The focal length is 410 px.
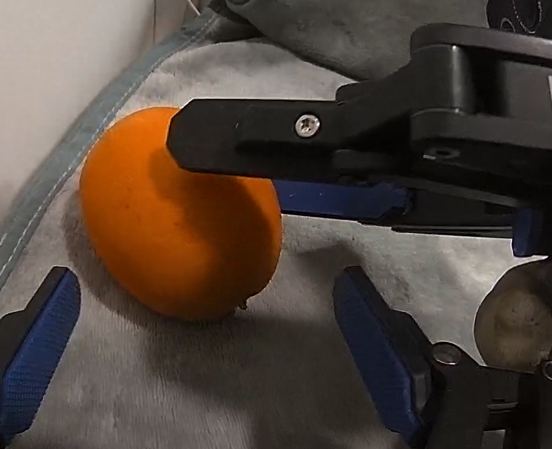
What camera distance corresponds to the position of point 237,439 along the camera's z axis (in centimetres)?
11.7

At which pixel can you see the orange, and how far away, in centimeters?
(163, 227), 10.5 centimeters

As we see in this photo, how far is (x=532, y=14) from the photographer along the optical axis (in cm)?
9.2

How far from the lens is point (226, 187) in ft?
0.362

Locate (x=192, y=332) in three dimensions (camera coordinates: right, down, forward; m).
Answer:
(-0.027, 0.037, 0.135)

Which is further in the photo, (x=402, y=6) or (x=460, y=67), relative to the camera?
(x=402, y=6)

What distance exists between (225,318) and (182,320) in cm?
1.6

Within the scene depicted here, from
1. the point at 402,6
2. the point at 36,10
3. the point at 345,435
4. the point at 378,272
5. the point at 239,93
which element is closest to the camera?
the point at 36,10

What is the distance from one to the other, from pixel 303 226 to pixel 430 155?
120 mm

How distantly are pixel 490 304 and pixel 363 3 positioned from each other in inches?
9.22

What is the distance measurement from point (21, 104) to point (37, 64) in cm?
1.6

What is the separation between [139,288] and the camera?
11.4 cm

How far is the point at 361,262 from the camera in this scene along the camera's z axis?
0.184m

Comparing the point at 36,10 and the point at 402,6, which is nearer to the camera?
the point at 36,10

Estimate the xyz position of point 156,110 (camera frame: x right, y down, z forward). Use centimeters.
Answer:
(-3.7, -3.5, 11.9)

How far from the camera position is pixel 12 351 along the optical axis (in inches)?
2.81

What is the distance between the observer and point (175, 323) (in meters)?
0.134

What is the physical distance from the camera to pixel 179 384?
12.1 cm
